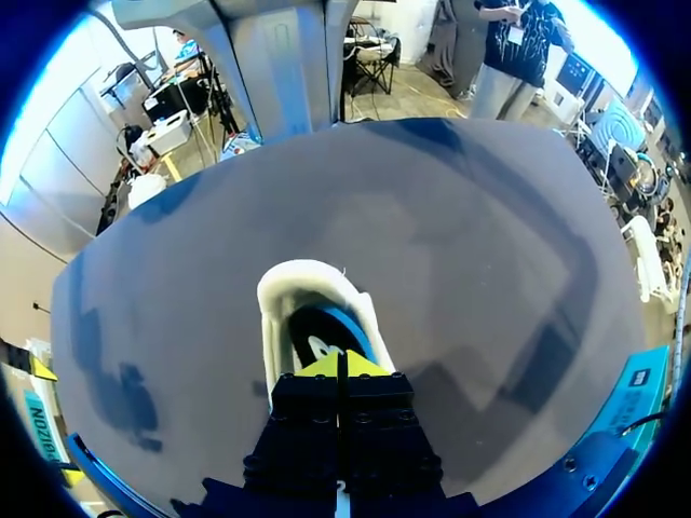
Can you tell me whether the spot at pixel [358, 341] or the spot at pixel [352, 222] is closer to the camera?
spot at pixel [358, 341]

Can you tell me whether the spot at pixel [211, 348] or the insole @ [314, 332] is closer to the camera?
insole @ [314, 332]

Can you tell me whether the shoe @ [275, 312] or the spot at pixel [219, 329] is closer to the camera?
shoe @ [275, 312]

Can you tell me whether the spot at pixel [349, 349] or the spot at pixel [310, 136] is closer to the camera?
spot at pixel [349, 349]

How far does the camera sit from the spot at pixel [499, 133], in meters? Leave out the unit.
0.329

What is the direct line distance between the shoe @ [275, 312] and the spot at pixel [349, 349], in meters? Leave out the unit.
0.043

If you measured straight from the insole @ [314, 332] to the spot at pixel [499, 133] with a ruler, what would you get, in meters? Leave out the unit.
0.499

